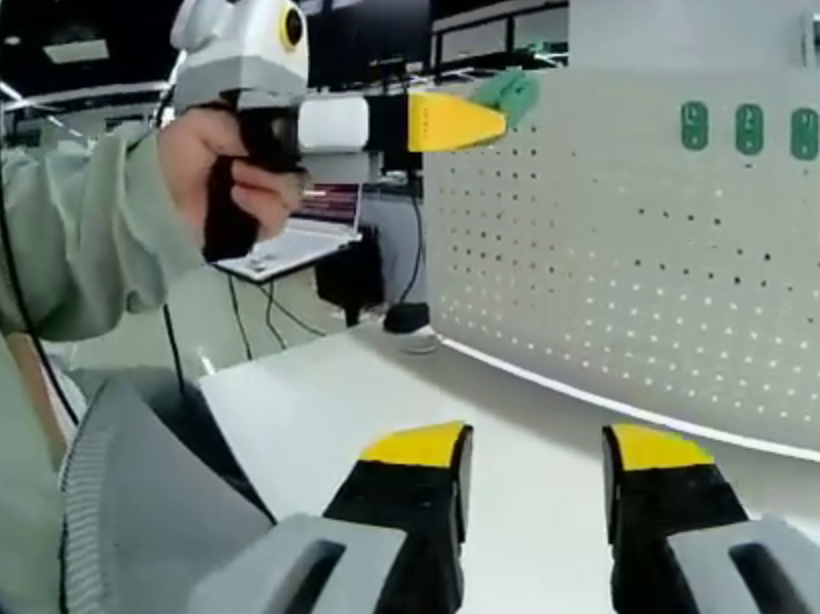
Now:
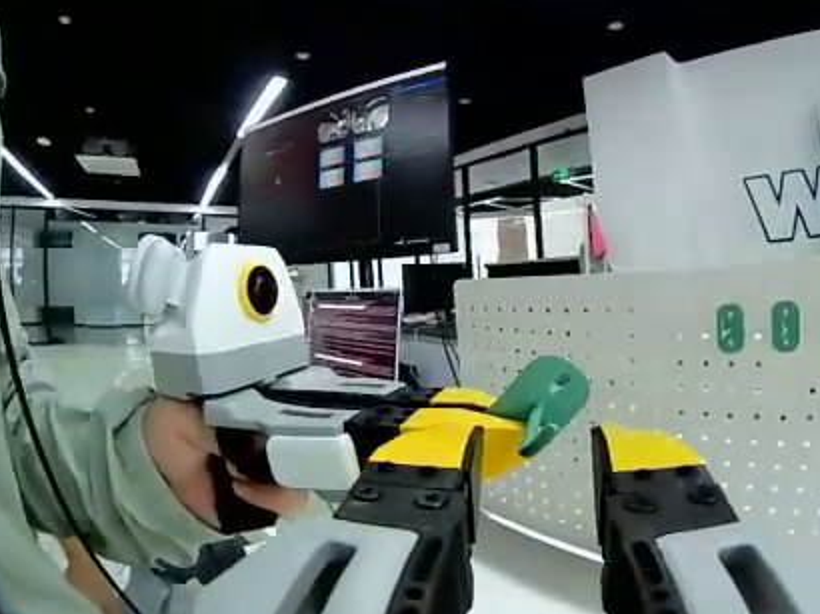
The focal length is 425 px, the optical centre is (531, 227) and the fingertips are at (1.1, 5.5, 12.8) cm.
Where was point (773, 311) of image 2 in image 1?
[737, 112]
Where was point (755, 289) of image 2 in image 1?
[720, 90]
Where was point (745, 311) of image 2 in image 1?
[709, 109]
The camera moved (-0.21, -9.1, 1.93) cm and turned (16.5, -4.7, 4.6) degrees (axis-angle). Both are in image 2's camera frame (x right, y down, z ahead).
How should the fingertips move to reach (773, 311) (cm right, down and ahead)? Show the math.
In image 1: (737, 112)
Lens distortion: too large to triangulate
Estimated depth ≈ 31.3 cm
Right of the camera ≈ 20.5 cm
Down from the camera ≈ 7.1 cm
Offset = (right, down, depth) - fingertips = (20.5, 7.1, 31.3) - (1.1, 5.5, 12.8) = (19.4, 1.6, 18.5) cm
Between the fingers? no
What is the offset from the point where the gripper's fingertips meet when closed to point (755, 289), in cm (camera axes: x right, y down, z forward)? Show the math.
In image 1: (720, 90)
Lens distortion: too large to triangulate
Estimated depth ≈ 32.4 cm
Right of the camera ≈ 19.1 cm
Down from the camera ≈ 5.2 cm
Offset = (right, down, depth) - fingertips = (19.1, 5.2, 32.4) - (1.1, 5.5, 12.8) = (18.0, -0.3, 19.6) cm
Between the fingers? no
